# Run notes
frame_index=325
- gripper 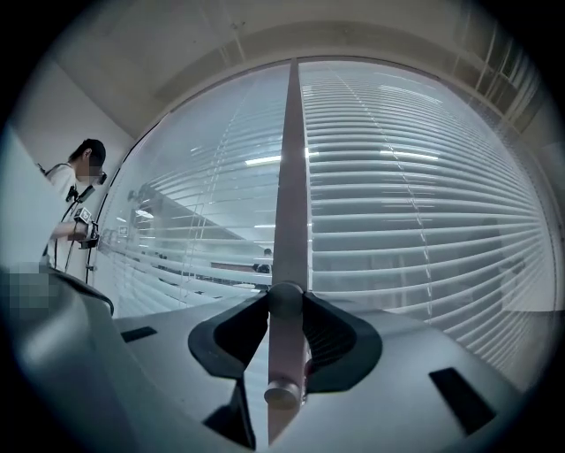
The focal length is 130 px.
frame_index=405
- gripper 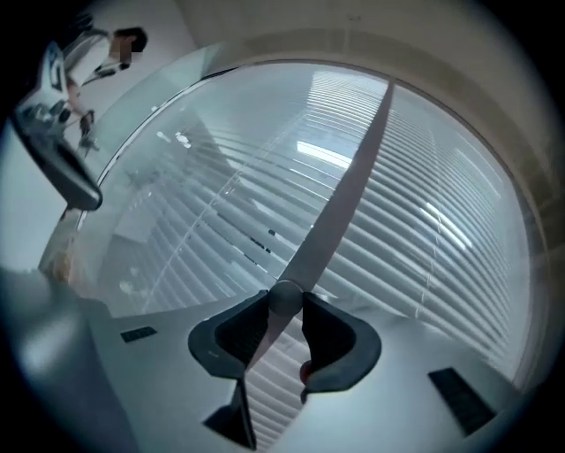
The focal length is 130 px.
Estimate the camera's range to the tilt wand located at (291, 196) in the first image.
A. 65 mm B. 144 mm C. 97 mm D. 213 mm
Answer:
B
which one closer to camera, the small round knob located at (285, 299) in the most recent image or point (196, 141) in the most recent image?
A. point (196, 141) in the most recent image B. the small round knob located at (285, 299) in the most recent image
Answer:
B
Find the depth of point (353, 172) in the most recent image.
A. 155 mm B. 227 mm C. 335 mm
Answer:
A
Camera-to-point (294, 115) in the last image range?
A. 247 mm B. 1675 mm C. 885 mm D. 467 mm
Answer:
A
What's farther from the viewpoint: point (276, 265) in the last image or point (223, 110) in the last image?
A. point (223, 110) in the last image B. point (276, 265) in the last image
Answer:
A
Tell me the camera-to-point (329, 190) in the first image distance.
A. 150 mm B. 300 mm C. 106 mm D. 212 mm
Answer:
A
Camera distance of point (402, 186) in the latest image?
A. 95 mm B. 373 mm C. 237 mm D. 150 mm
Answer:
D
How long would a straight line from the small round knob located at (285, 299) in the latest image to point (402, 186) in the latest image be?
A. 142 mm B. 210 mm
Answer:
B
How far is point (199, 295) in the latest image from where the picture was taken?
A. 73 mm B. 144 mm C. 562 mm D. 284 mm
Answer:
B
